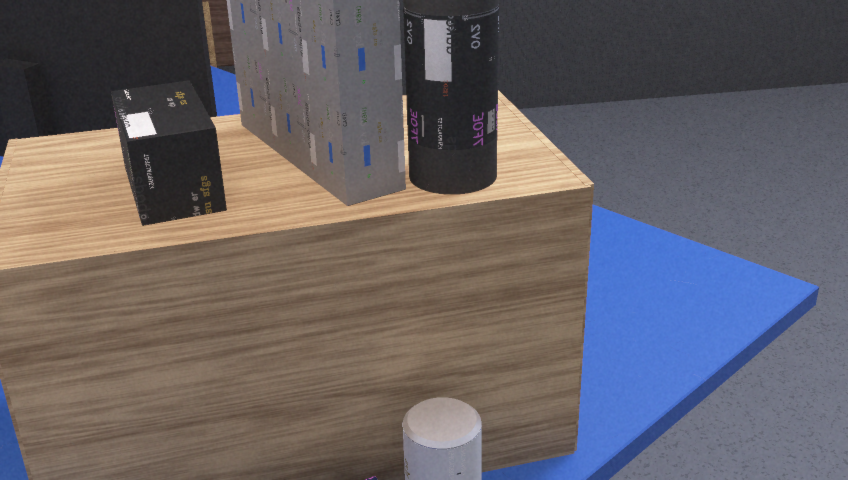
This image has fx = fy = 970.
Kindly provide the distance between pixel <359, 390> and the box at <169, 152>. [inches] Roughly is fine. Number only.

10

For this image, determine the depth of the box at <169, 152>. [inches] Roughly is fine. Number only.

30

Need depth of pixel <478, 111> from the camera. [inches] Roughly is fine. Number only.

31

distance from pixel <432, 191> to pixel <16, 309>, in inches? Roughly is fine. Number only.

13

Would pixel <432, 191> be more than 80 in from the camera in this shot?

no

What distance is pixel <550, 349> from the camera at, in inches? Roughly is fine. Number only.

35

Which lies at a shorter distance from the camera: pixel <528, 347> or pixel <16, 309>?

pixel <16, 309>

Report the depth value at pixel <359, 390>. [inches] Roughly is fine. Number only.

33

